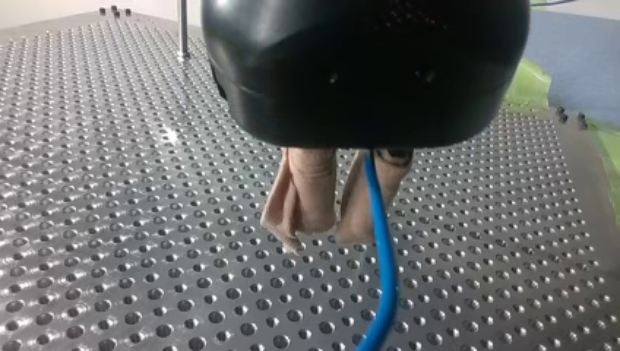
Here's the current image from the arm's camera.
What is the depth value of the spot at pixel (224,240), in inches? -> It's roughly 12.2 inches from the lens.
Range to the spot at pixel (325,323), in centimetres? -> 26.0 centimetres or so.
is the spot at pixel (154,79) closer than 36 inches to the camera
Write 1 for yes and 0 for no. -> 1
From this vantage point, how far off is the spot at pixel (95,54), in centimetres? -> 59.9 centimetres.
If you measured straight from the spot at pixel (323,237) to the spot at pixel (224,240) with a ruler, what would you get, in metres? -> Somewhere around 0.071 metres.
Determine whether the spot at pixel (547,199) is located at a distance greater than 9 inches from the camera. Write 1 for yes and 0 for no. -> 1
